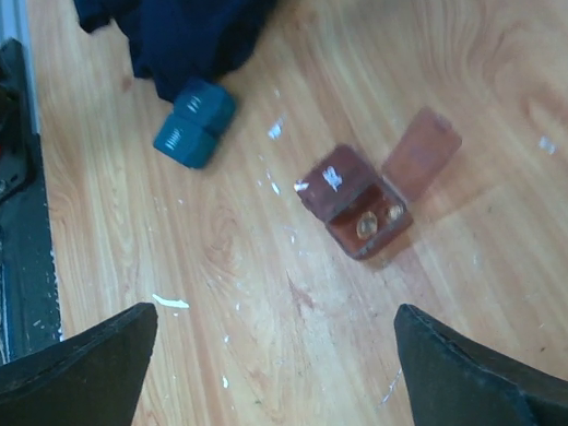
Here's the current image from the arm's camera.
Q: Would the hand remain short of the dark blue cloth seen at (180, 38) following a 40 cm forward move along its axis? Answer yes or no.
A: no
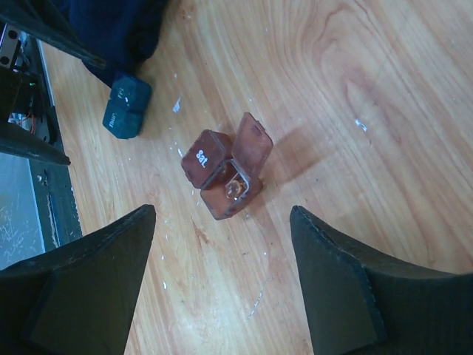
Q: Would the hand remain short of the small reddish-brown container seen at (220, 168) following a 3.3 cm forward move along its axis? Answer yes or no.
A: yes
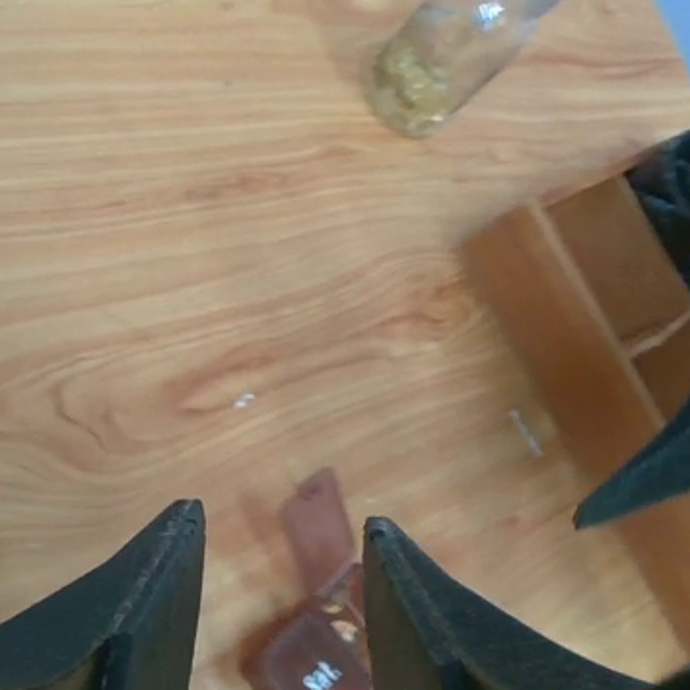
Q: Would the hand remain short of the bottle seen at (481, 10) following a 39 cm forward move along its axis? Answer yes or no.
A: no
